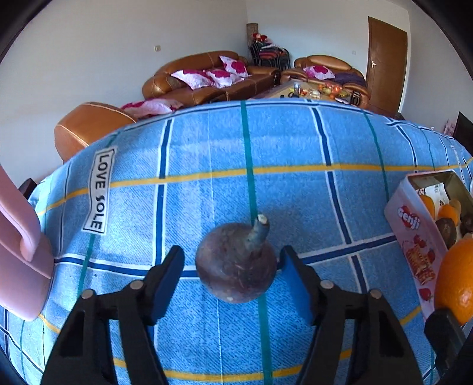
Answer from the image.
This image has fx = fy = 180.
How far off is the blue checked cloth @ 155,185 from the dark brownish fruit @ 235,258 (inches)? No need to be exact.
4 inches
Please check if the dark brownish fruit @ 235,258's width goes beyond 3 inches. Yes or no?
No
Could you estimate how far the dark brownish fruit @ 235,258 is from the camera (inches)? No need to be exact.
3 inches
